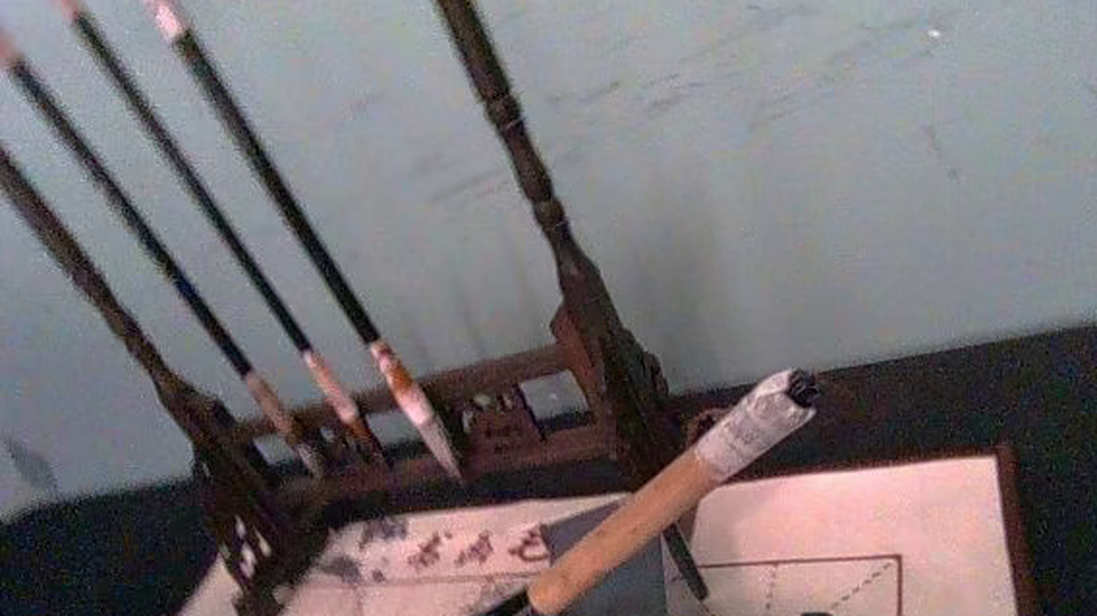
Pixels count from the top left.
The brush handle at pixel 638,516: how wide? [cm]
1.4 cm

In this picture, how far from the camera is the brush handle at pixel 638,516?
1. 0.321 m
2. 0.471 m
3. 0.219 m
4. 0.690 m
3. 0.219 m

